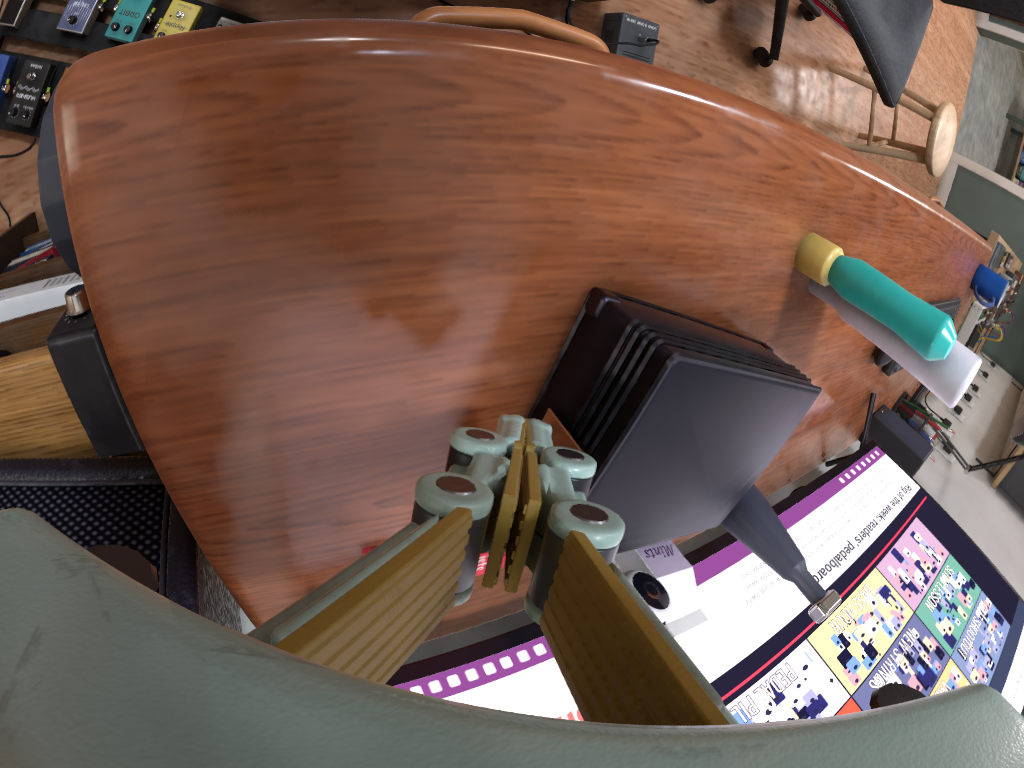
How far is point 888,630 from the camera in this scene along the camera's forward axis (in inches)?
15.06

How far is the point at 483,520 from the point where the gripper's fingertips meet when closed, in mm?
81

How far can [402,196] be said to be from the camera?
0.586 feet

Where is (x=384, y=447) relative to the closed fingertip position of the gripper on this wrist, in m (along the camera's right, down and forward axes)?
(-0.075, 0.001, 0.060)

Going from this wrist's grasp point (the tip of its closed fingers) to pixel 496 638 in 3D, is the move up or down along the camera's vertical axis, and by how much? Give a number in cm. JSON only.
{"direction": "down", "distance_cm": 19.6}

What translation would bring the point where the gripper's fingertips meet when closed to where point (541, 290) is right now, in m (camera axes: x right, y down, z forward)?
(0.013, -0.083, 0.042)

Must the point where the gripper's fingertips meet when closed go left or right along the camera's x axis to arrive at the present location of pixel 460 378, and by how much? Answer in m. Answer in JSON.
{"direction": "left", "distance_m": 0.030}

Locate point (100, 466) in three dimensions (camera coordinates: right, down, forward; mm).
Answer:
(-362, 73, 294)

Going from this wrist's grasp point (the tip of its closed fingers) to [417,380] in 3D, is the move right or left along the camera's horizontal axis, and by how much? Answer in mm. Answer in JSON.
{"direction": "left", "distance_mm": 51}

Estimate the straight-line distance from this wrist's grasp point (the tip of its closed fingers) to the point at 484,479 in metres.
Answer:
0.062

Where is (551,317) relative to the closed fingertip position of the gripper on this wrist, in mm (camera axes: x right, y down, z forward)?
(19, -71, 56)

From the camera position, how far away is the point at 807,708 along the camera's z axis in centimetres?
31.9

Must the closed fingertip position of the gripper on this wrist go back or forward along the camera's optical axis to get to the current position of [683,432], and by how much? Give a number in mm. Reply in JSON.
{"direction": "forward", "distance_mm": 48}

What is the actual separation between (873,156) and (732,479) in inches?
87.95

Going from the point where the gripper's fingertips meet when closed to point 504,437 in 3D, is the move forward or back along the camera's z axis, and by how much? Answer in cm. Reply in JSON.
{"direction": "back", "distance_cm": 2.0}

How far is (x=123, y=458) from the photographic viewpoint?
31.2 cm

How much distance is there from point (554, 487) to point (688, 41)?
130.0 cm

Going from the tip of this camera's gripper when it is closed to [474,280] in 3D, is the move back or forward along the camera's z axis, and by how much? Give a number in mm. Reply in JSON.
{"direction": "forward", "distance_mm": 21}

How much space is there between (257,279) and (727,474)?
1.065ft

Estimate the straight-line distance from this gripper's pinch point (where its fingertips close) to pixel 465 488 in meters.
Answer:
0.080
